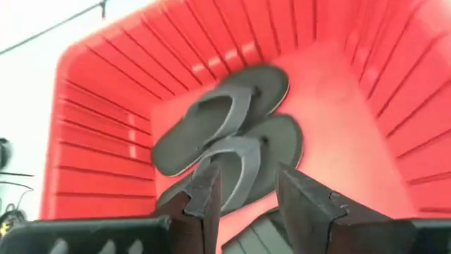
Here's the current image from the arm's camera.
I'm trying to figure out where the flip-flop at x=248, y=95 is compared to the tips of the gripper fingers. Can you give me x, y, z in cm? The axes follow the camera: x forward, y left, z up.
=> (25.2, -2.3, 7.2)
